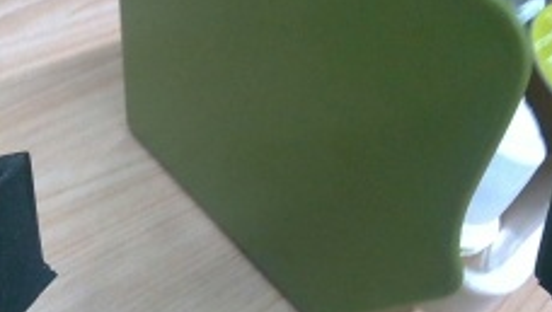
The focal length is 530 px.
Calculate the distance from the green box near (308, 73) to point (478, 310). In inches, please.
About 3in.
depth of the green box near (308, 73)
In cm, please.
About 13cm.
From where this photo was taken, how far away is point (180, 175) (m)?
About 0.21m.
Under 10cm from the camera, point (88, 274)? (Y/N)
N.
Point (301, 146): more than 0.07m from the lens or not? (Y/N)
Y.
